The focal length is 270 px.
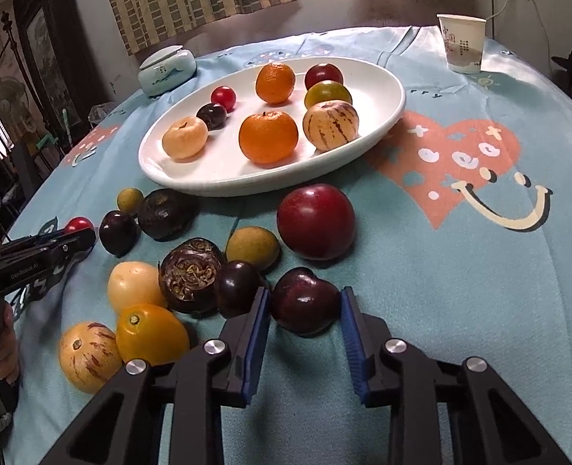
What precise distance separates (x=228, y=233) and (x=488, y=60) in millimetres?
454

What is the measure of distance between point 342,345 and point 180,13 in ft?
4.497

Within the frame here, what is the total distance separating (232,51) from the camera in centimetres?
55.0

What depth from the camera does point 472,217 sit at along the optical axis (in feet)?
0.448

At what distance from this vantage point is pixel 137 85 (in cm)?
122.4

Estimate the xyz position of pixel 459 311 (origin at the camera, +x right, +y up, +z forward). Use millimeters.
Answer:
(82, -38, 107)

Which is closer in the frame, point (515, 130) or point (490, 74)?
point (515, 130)

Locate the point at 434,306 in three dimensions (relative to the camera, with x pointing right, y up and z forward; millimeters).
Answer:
(70, -36, 113)

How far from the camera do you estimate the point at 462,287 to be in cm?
11.4

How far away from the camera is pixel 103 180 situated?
0.954 ft

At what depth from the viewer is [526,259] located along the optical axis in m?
0.107

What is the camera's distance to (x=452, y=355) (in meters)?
0.095

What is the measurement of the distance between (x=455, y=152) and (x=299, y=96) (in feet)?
0.602

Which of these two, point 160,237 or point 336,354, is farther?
point 160,237

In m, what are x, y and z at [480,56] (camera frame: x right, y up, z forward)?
(0.264, 0.244, 0.245)

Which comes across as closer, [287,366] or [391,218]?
[287,366]

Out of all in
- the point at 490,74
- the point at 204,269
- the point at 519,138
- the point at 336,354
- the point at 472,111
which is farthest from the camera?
the point at 490,74

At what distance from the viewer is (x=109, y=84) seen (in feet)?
4.057

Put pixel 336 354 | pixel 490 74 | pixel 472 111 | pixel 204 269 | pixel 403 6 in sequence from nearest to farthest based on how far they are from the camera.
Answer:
pixel 336 354 < pixel 204 269 < pixel 472 111 < pixel 490 74 < pixel 403 6

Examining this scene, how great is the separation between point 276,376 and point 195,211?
0.439 feet

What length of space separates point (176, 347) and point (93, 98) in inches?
70.42

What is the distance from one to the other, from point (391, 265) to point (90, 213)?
304 mm

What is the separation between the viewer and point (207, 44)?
100.1 cm
